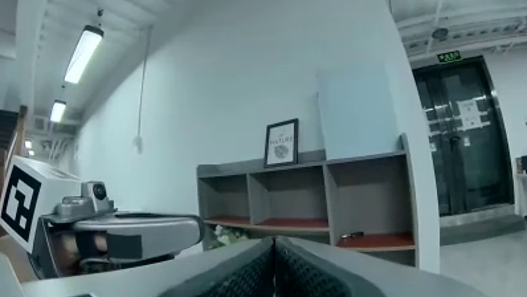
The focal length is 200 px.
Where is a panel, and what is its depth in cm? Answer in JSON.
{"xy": [358, 110], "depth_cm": 62.6}
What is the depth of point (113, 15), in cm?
147.5
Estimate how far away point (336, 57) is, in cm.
78.2
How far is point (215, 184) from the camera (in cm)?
99.7
